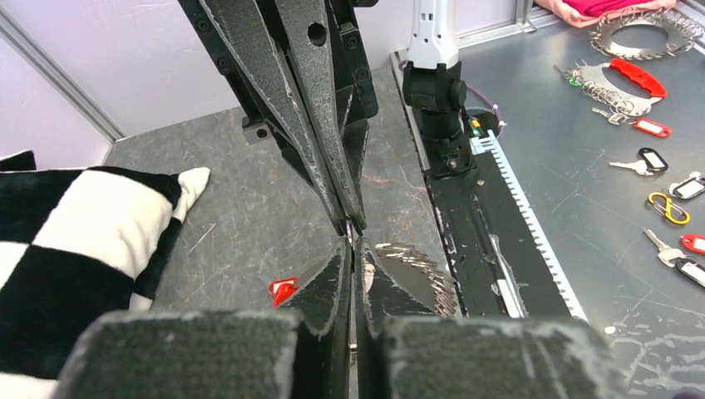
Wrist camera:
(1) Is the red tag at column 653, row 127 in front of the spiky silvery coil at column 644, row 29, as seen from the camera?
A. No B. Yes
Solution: B
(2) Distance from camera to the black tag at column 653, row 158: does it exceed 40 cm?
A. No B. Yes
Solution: B
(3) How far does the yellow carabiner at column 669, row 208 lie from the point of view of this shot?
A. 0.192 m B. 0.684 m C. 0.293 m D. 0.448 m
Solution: D
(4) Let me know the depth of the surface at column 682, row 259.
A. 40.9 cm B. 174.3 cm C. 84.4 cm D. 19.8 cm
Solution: A
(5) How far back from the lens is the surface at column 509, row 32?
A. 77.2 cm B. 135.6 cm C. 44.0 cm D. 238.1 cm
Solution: A
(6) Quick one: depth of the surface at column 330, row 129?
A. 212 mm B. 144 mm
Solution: B
